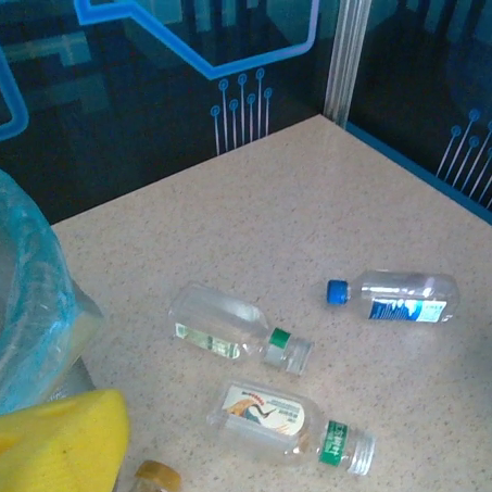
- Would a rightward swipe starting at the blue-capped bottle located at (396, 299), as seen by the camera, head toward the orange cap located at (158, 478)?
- No.
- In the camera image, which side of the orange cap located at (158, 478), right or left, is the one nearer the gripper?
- Right.
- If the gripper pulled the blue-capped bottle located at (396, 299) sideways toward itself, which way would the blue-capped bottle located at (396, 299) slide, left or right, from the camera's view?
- Left.
